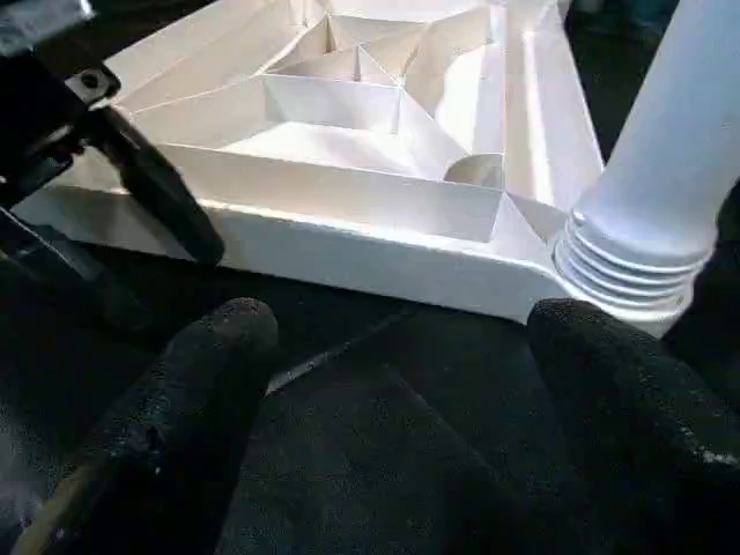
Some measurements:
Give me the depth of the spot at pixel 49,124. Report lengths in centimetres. 19.7 centimetres
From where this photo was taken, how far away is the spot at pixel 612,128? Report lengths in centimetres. 36.0 centimetres
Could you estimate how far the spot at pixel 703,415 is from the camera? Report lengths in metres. 0.063 metres
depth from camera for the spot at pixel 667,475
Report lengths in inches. 2.4 inches
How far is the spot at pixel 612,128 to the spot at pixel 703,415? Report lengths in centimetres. 35.8 centimetres
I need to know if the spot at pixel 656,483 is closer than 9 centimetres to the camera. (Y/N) Y
